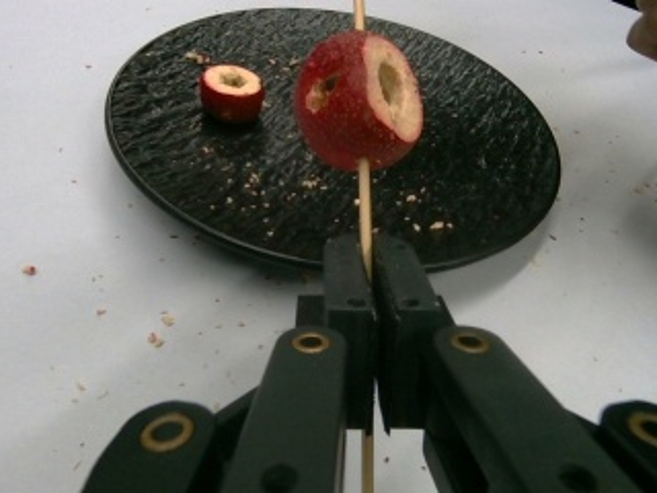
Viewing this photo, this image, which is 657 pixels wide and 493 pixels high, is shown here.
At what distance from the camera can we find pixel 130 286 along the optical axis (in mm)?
156

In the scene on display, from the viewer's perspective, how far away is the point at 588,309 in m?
0.18

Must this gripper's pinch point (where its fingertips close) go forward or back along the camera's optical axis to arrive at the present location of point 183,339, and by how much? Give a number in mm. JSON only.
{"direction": "forward", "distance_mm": 32}

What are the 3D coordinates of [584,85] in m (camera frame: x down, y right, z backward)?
(-0.113, 0.178, -0.313)

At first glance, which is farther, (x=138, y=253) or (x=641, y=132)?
(x=641, y=132)

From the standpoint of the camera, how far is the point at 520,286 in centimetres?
18.1

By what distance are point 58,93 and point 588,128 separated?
0.30 metres

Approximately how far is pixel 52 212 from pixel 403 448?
15.6 centimetres

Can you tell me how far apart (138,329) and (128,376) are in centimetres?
1.6

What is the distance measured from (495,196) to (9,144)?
0.706 ft

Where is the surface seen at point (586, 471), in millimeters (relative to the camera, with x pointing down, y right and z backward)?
(23, 26, -46)

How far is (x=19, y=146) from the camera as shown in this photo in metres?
0.20

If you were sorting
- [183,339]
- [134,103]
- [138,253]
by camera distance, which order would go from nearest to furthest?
1. [183,339]
2. [138,253]
3. [134,103]

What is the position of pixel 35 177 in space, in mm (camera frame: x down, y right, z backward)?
(-29, -123, -184)

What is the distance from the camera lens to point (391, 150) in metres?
0.09

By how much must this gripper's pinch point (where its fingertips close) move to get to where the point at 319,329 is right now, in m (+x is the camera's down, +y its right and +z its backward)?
(0.006, -0.009, 0.040)

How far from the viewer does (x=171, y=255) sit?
0.17 meters

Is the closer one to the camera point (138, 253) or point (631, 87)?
point (138, 253)

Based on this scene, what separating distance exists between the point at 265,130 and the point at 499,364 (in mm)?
173

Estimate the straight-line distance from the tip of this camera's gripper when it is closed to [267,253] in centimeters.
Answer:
4.0

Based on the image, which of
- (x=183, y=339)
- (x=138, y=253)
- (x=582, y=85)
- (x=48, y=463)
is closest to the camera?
(x=48, y=463)

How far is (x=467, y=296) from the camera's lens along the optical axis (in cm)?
17.4

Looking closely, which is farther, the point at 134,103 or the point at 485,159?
the point at 485,159

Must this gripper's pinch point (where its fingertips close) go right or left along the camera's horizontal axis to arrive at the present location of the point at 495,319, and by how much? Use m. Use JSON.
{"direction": "right", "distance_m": 0.056}

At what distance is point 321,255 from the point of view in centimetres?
14.8

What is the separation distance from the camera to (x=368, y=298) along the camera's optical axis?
80 millimetres

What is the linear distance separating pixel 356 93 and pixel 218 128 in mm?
137
